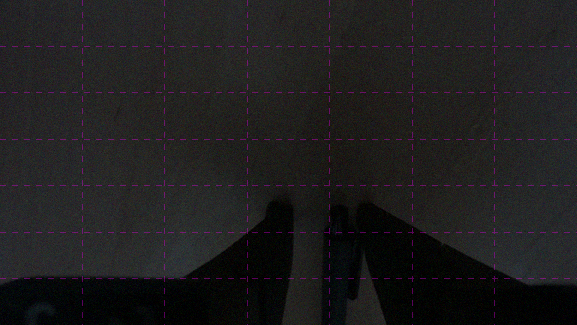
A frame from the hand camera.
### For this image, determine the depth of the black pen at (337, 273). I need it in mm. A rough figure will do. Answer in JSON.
{"result_mm": 99}

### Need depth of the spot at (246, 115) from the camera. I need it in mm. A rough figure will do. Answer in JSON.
{"result_mm": 85}

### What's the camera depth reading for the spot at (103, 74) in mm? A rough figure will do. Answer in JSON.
{"result_mm": 83}

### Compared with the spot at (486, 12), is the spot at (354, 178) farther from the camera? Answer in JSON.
{"result": true}

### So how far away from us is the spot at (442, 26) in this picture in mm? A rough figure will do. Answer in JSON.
{"result_mm": 72}

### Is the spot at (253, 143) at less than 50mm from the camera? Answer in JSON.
{"result": false}

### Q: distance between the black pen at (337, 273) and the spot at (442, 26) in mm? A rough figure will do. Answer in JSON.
{"result_mm": 78}

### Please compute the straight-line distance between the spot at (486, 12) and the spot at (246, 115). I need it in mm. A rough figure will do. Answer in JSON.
{"result_mm": 65}

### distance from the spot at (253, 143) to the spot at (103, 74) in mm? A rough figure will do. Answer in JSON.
{"result_mm": 45}

